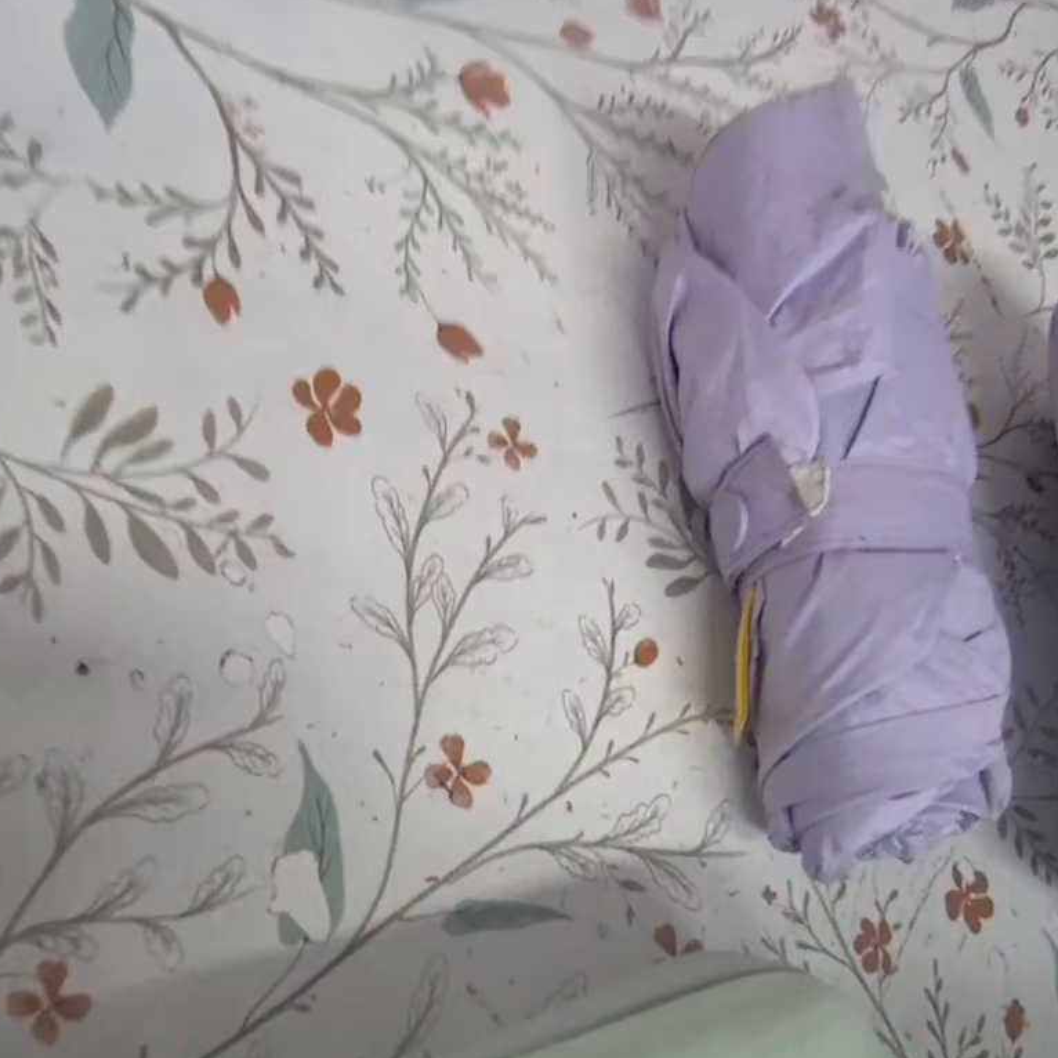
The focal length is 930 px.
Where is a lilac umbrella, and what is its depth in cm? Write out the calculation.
Location: (800, 351)
Edges: (741, 117), (926, 848)
Apparent size = √((926 − 741)² + (848 − 117)²) = 754 px
Actual size ≈ 14.9 cm
Distance from the camera = focal length × actual size / apparent size = 930 × 14.9 / 754 = 18.4 cm
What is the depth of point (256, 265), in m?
0.196
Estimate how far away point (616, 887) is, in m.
0.191
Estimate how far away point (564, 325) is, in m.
0.222
